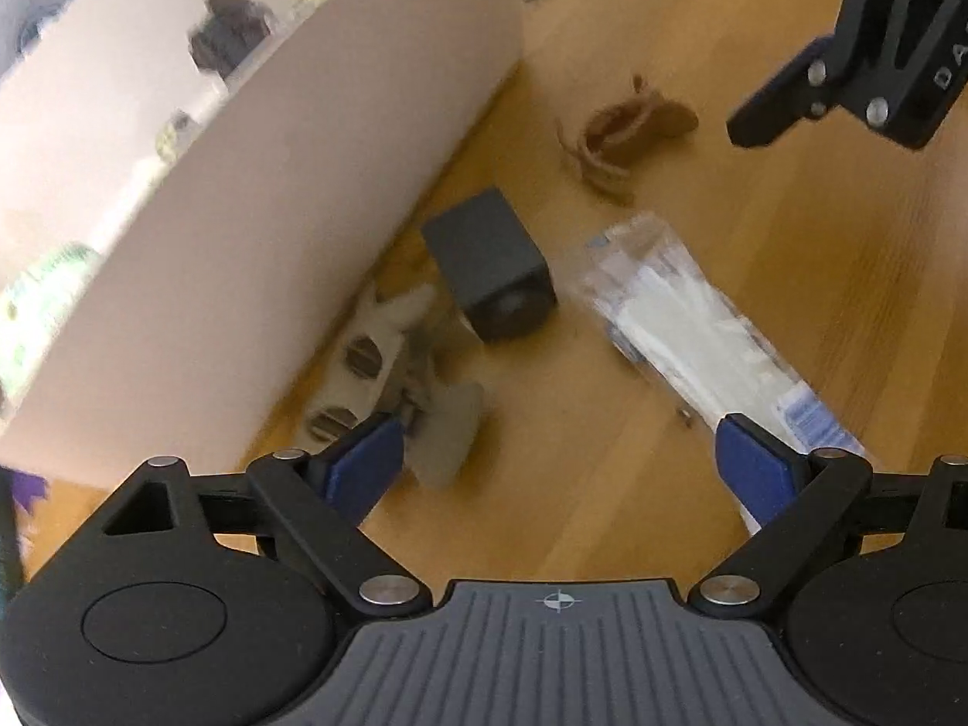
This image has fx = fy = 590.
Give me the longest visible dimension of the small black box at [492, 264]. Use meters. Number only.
0.051
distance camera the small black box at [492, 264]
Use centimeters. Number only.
18.7
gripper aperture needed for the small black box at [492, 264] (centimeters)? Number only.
3.2
